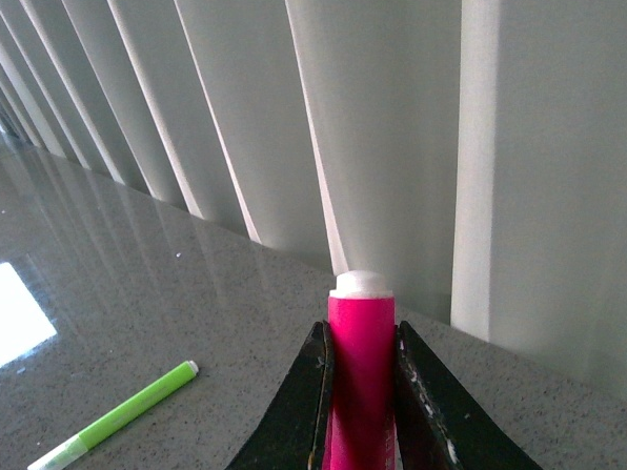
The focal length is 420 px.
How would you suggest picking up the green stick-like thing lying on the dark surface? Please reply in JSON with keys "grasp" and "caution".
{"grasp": "Close the fingers across its narrow sides near the middle, lined up with its length", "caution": "Grip gently and steadily, as it may roll if nudged"}
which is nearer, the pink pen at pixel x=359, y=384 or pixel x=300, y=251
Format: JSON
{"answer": "pink pen at pixel x=359, y=384"}
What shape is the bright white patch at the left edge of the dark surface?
Roughly a slanted four-sided shape
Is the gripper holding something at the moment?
Yes, its dark fingers are closed around a pink object with a white top.
